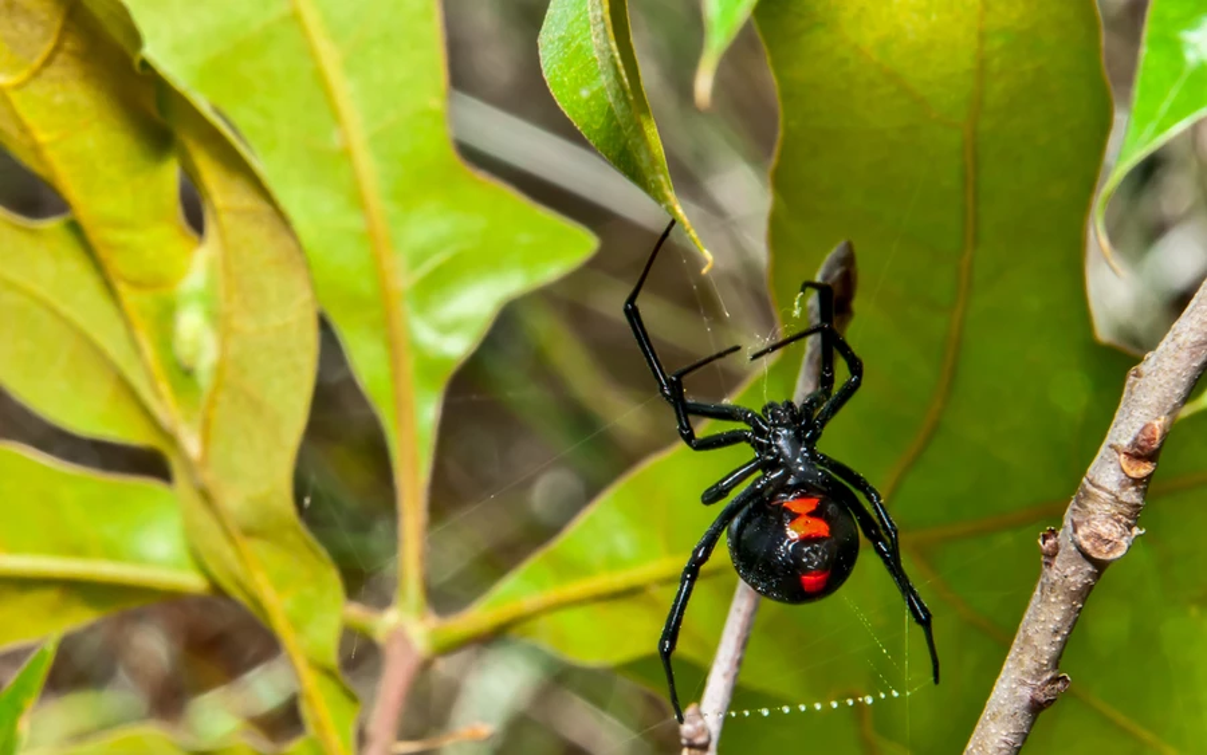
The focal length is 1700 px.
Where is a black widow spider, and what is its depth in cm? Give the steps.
Pixel: (786, 490)
Edges: (673, 224), (935, 683)
Size in the image = √((935 - 673)² + (683 - 224)²) = 529 px
True size ≈ 3.2 cm
Distance = focal length · true size / size in the image = 1700 · 3.2 / 529 = 10.3 cm
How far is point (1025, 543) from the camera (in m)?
0.097
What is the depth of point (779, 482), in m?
0.110
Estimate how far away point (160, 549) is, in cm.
10.8
